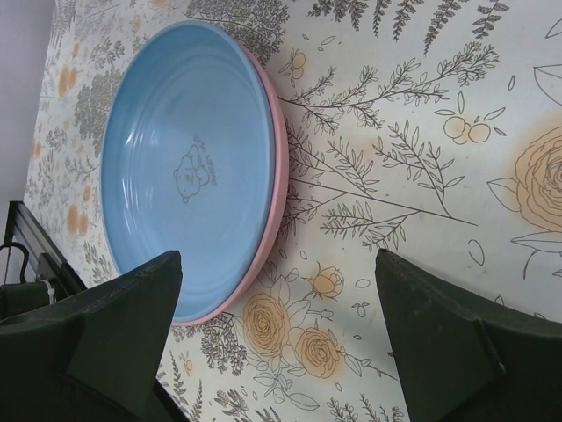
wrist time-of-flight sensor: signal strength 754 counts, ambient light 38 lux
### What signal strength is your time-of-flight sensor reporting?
The signal strength is 754 counts.

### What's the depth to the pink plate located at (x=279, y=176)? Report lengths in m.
0.176 m.

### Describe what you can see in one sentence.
A light blue plate with a pink rim and a faint bear drawing lies on a surface covered in a floral and leaf pattern, with two dark gripper fingers in the foreground.

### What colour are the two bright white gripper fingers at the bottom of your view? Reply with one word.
Black

